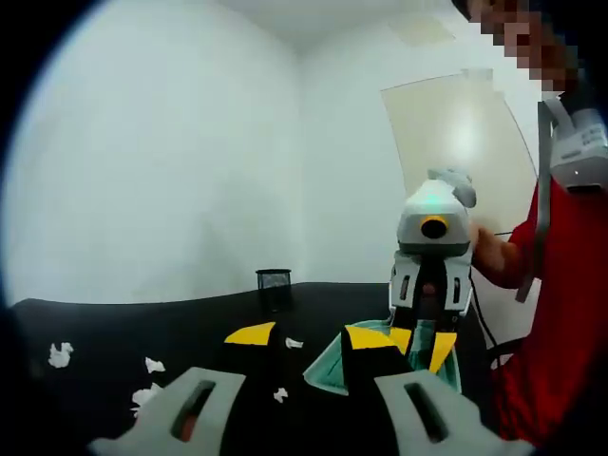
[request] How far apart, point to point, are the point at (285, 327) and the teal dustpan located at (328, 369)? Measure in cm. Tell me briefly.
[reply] Somewhere around 16 cm.
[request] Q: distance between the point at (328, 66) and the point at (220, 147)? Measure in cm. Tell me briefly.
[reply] Best guess: 93 cm.
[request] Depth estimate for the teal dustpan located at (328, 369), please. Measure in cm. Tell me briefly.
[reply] Close to 18 cm.
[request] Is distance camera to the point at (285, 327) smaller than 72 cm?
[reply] Yes.
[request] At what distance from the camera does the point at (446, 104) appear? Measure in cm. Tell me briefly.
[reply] I'd estimate 58 cm.
